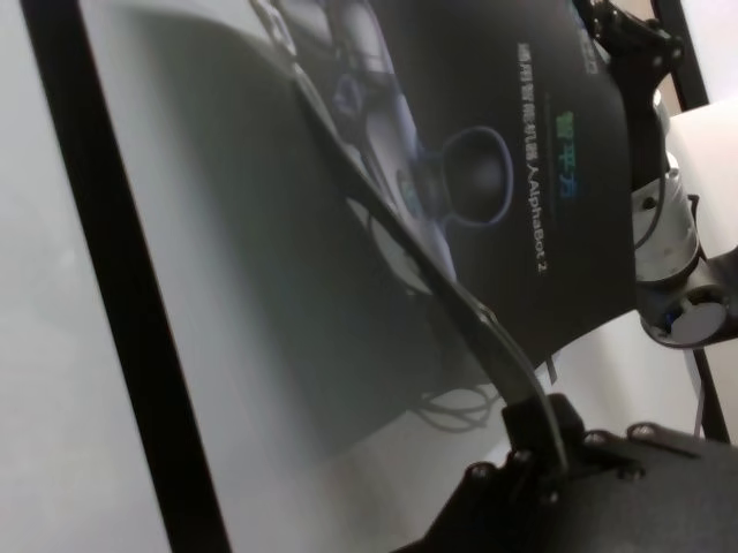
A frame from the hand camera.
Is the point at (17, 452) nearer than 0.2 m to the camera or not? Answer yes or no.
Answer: yes
